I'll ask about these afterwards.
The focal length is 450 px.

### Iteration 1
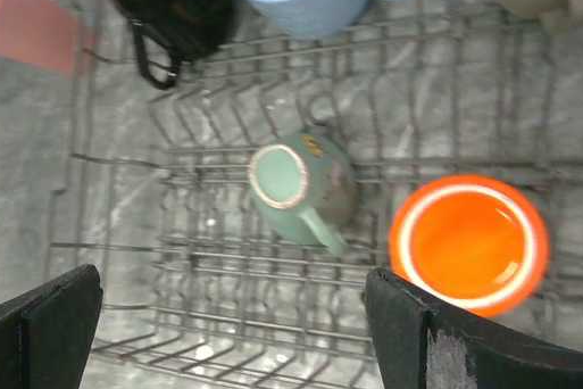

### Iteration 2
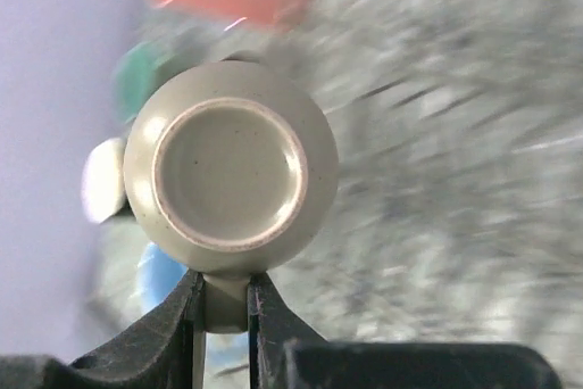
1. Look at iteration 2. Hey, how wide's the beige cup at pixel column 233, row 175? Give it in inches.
I'd put it at 2.3 in.
